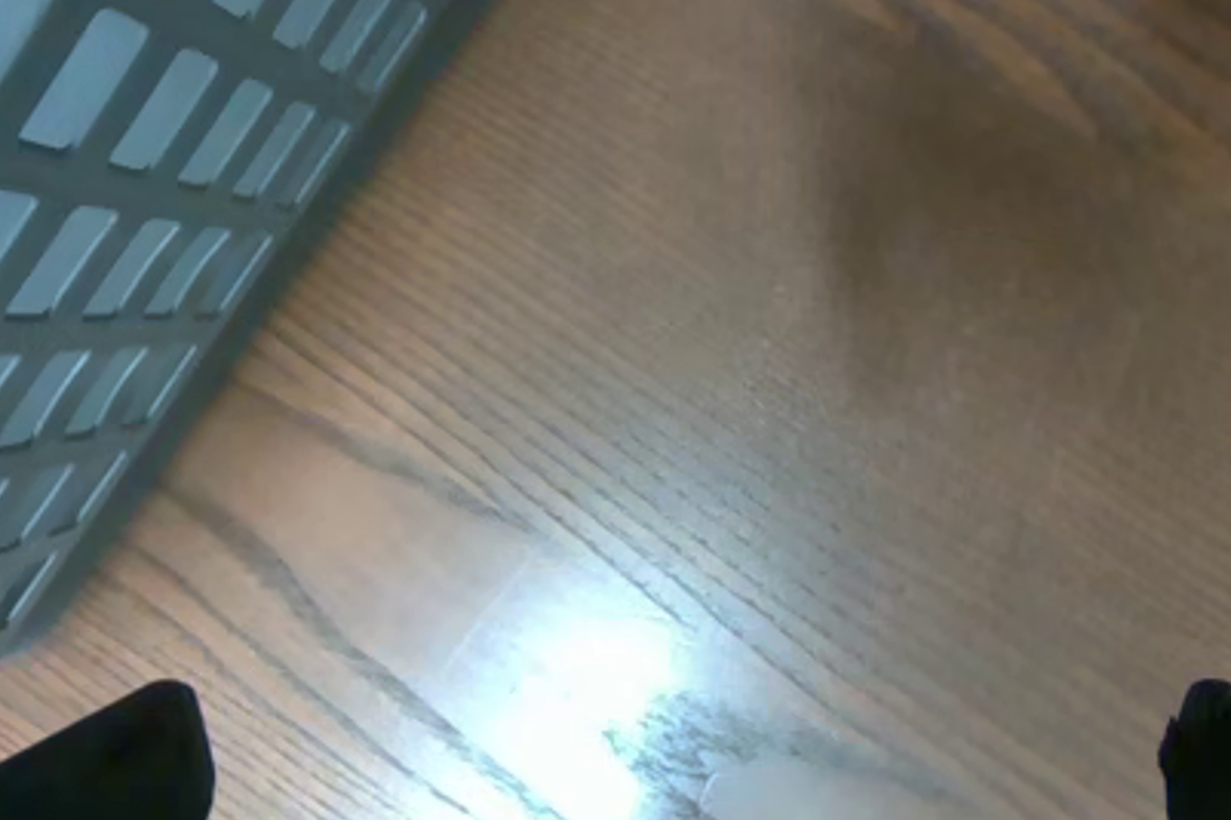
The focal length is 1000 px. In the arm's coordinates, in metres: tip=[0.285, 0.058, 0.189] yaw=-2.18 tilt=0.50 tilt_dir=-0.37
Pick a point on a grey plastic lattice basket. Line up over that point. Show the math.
Grey plastic lattice basket: pixel (66, 50)
Spot straight below the gripper: (759, 525)
Error right in the image ~ -0.108 m
Error up in the image ~ 0.090 m
Image right, in the arm's axes = (cos(yaw), sin(yaw)) = (cos(-2.18), sin(-2.18)) = (-0.572, -0.820)
Image up, in the arm's axes = (-sin(yaw), cos(yaw)) = (0.820, -0.572)
Move = error right * image right + error up * image up = -0.108 * (-0.572, -0.820) + 0.090 * (0.820, -0.572) = (0.136, 0.037) m
New position = tip + move = (0.285, 0.058) + (0.136, 0.037) = (0.421, 0.095) m
Length of the move = sqrt(0.136**2 + 0.037**2) = 0.141 m
Lined up before the move (within 0.02 m)? 0.141 >= 0.02, so no
